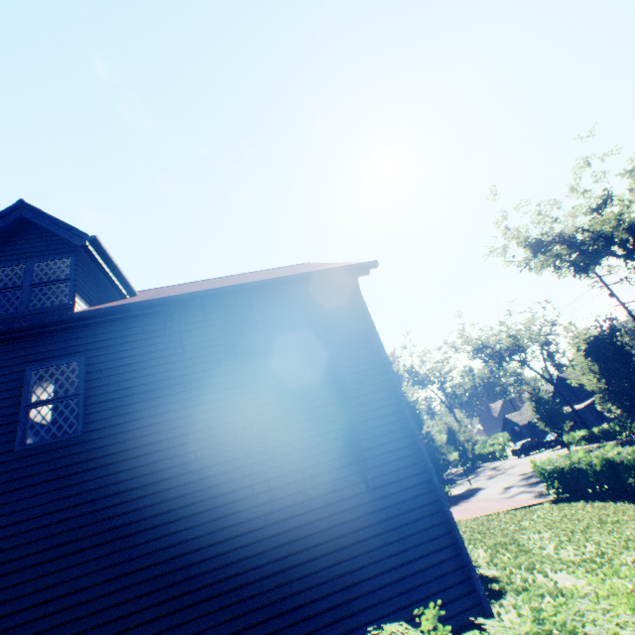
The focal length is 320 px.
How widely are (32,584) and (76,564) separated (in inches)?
23.3

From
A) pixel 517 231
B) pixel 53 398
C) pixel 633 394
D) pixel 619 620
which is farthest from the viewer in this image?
pixel 517 231

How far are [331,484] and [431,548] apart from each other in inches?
76.3

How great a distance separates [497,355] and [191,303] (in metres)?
39.4

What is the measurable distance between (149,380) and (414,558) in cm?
580

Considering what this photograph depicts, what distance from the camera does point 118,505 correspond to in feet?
17.4

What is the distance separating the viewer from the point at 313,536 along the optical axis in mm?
5344

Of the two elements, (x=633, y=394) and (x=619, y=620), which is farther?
(x=633, y=394)

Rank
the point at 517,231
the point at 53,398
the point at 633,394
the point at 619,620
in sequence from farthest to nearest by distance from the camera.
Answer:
the point at 517,231 → the point at 633,394 → the point at 53,398 → the point at 619,620

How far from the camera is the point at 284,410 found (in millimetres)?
6312

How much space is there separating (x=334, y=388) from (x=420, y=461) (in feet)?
6.98

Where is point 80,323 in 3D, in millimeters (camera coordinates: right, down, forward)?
(-4935, 134, 6621)

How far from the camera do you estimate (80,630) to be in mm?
4535

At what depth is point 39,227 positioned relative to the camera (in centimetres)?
818

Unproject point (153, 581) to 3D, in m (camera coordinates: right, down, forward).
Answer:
(-2.52, 4.05, 4.87)

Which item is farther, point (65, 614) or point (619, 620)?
point (65, 614)

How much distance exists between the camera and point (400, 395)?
21.5 feet

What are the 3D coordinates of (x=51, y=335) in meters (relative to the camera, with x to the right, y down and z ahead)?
(-5.54, 0.38, 6.61)

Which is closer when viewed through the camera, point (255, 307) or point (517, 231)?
point (255, 307)

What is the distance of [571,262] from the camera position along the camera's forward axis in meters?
29.2

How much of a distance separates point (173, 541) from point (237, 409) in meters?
2.26

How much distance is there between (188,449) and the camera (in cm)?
580

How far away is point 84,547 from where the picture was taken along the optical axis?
4.99m
